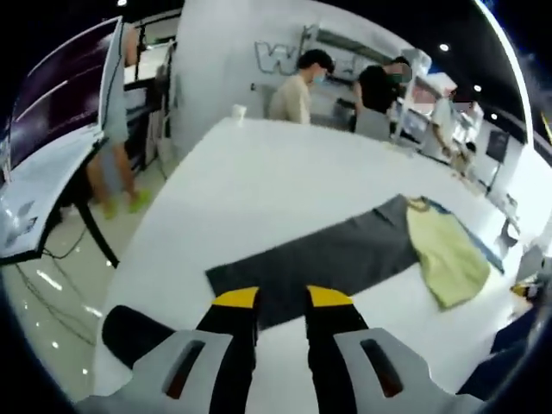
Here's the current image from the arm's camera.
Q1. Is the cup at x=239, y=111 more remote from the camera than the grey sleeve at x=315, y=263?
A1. yes

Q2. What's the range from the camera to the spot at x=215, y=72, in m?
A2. roughly 1.780 metres

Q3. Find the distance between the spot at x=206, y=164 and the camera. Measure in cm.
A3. roughly 41.1 centimetres

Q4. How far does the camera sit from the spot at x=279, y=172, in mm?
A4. roughly 423 millimetres

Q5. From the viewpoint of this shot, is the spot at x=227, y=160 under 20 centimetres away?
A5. no

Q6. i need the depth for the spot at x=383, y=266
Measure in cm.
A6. roughly 23.4 centimetres

